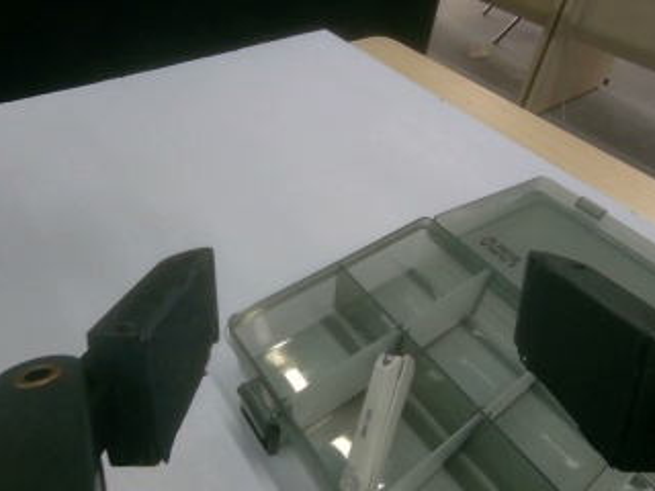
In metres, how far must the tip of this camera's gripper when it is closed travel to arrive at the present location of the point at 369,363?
0.100

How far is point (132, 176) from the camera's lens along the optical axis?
0.331m

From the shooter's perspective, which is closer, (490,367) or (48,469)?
(48,469)

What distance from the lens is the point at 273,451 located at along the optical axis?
0.627 ft

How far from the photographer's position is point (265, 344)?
0.227m

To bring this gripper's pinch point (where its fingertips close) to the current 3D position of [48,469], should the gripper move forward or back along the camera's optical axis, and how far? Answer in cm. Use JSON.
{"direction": "back", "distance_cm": 6.8}

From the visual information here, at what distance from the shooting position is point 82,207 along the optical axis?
0.306 metres

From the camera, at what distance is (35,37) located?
48.5 cm

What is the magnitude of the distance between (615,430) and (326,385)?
131 mm

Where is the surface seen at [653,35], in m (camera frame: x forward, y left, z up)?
(1.196, -0.883, 0.568)

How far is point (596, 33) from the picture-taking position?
1.307 m

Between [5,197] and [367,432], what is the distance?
11.59 inches

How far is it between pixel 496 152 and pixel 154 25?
1.465 ft

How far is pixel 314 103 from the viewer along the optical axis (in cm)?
41.8

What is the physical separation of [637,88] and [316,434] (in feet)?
7.196

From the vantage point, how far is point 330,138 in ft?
1.243

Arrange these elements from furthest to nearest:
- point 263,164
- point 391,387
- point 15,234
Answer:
point 263,164, point 15,234, point 391,387

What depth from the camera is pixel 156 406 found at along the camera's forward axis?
0.066m

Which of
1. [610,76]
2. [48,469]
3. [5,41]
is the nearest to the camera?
[48,469]

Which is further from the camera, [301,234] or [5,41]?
[5,41]

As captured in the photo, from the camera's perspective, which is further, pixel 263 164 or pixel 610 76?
pixel 610 76

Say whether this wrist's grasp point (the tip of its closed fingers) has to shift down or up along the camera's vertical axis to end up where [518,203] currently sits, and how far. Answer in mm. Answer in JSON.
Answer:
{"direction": "up", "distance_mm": 36}

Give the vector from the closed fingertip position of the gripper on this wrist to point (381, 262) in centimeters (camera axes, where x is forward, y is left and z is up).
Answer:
(13.8, -2.2, -0.3)

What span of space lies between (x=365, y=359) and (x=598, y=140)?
5.533 ft

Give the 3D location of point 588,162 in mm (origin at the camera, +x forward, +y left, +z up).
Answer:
(401, -237, 75)

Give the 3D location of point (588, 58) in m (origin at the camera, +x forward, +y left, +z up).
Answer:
(1.588, -0.938, 0.673)

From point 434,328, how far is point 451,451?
62mm
